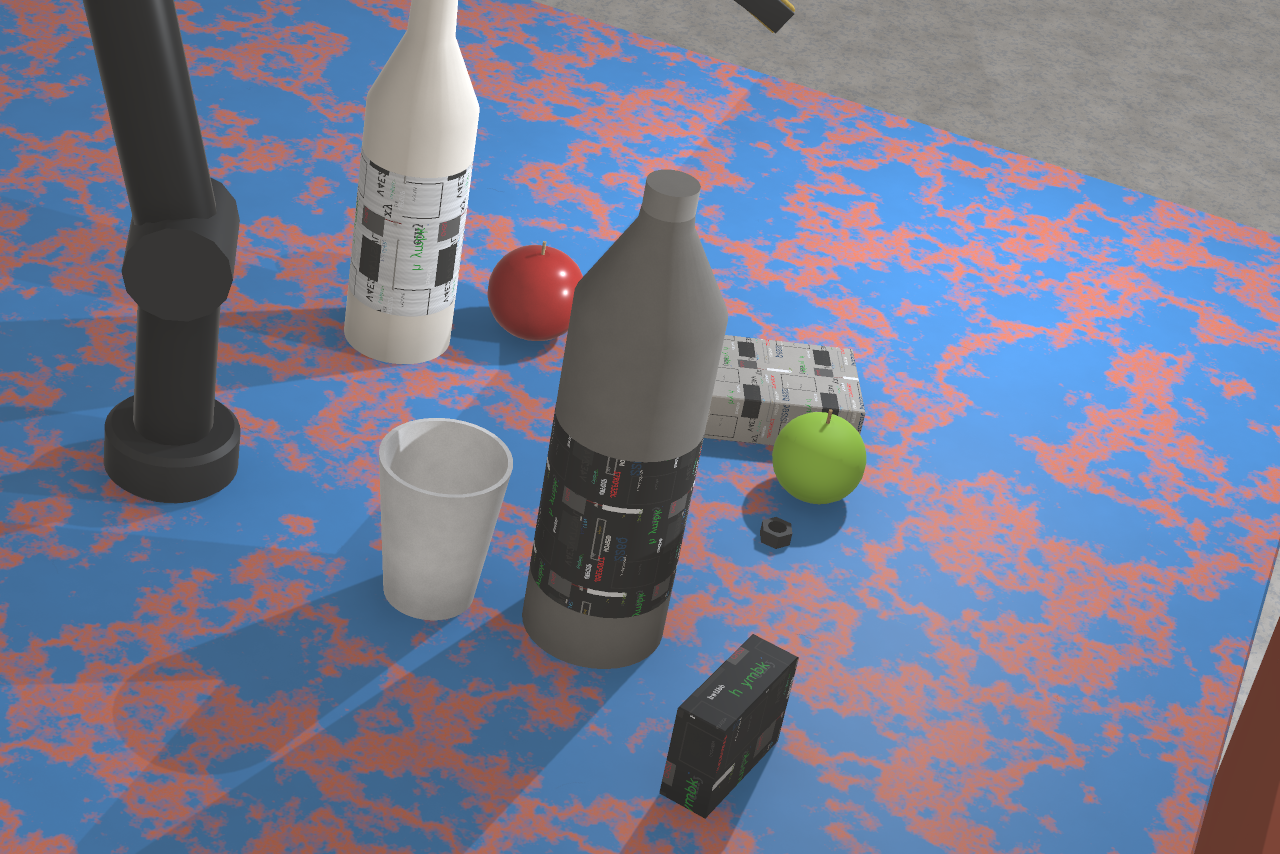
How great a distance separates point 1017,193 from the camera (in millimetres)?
2004

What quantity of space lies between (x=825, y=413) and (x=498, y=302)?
256 mm

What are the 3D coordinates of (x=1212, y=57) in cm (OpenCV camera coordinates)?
(103.1, -66.5, 421.3)

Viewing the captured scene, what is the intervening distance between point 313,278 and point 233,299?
6.8cm

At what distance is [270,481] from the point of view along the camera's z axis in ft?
4.959

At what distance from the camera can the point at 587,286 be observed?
1.299 meters

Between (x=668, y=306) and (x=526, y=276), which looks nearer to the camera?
(x=668, y=306)

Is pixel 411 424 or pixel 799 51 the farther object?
pixel 799 51

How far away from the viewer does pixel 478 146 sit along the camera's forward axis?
1925mm

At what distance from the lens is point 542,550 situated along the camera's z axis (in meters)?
1.388

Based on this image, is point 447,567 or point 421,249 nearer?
point 447,567

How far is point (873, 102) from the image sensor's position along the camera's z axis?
3.846 m

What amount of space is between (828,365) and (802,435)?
0.122 m

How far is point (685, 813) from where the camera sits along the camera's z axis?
1319mm

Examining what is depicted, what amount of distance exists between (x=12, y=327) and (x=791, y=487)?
1.790ft

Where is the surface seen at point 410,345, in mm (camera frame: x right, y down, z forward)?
(-161, -57, 1638)

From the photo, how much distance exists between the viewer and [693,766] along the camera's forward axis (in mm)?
1304

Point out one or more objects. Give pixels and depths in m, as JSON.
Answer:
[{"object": "nut", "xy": [776, 532], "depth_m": 1.533}, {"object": "cup", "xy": [437, 525], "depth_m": 1.370}]
